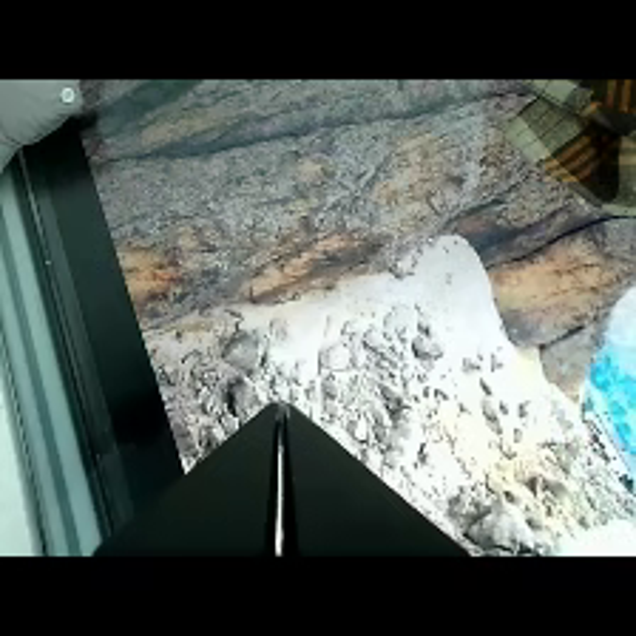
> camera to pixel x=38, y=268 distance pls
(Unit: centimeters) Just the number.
56.4
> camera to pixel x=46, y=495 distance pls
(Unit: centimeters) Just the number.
47.5
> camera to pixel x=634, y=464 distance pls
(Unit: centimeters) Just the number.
42.6
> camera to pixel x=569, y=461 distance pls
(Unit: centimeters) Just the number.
43.1
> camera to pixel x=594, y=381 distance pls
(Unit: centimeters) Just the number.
45.4
